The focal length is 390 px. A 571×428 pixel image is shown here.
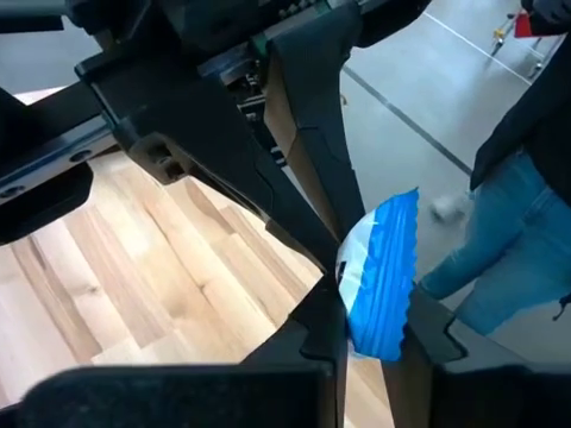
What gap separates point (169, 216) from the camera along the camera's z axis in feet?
1.824

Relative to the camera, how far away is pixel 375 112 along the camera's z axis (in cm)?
247.0

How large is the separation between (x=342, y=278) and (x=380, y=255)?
0.037ft

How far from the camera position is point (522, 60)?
3370 mm

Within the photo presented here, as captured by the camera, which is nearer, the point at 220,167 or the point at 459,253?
the point at 220,167

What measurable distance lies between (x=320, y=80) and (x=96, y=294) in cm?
44.1

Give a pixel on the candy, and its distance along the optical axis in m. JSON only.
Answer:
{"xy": [377, 276], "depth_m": 0.075}

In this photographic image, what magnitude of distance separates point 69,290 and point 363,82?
8.430 ft

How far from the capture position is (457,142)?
244.1 centimetres

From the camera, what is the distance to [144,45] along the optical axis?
104 mm

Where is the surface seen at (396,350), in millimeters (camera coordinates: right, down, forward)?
(22, 26, 72)

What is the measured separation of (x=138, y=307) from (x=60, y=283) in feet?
0.302

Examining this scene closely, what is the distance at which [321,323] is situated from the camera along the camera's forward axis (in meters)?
0.071

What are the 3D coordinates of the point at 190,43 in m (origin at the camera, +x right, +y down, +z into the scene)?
(-0.025, -0.046, 0.107)

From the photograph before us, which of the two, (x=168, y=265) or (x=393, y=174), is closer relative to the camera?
(x=168, y=265)

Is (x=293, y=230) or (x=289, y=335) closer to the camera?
(x=289, y=335)

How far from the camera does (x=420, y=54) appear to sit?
319.7 cm

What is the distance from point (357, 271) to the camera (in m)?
0.078
